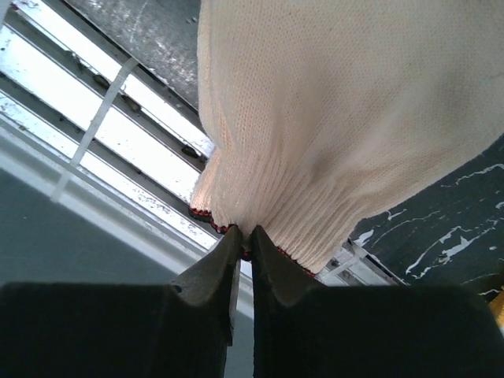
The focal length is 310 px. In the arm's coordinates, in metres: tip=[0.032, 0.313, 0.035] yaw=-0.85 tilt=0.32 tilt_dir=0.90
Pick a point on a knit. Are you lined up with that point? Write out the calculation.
Knit: pixel (340, 106)
Where the gripper would land: (250, 204)
Offset right in the picture: about 0.036 m
Offset up in the picture: about 0.062 m
Picture right, in the arm's axes = (cos(yaw), sin(yaw)) = (cos(-0.85), sin(-0.85)) = (0.660, -0.751)
Picture up, in the arm's axes = (-sin(yaw), cos(yaw)) = (0.751, 0.660)
Move = offset right * picture right + offset up * picture up = 0.036 * (0.660, -0.751) + 0.062 * (0.751, 0.660) = (0.070, 0.014) m
Target = tip + move = (0.032, 0.313) + (0.070, 0.014) = (0.102, 0.327) m
Distance to move = sqrt(0.070^2 + 0.014^2) = 0.071 m
Lined up (within 0.02 m)? 0.071 >= 0.02, so no
